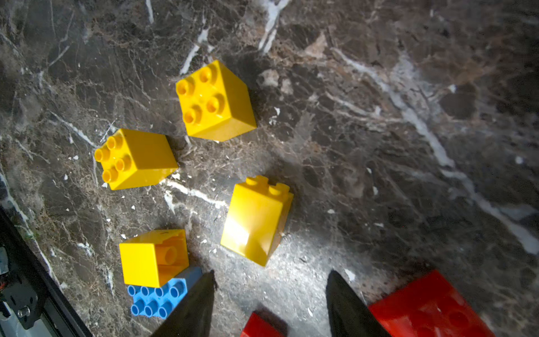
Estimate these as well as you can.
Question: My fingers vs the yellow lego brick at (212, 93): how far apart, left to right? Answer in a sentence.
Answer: The lateral offset of the yellow lego brick at (212, 93) from the gripper fingertips is 3.2 centimeters to the left.

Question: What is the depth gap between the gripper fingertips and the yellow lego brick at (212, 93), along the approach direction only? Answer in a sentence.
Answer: Along the gripper's pointing direction, the yellow lego brick at (212, 93) lies ahead of the fingertips by 5.2 centimeters.

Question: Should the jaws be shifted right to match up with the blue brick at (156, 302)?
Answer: no

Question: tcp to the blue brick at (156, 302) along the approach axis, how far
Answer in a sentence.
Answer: Moving straight along its axis, the tool tip reaches the level of the blue brick at (156, 302) after 3.4 centimeters.

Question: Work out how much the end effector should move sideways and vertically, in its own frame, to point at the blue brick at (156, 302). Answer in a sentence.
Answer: The in-plane displacement from the gripper axis to the blue brick at (156, 302) amounts to 9.5 centimeters to the left and 7.6 centimeters down.

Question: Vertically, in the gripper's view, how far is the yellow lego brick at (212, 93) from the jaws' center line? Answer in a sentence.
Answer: The up/down move of the end effector in its own frame that lines it up with the yellow lego brick at (212, 93) is 7.8 centimeters up.

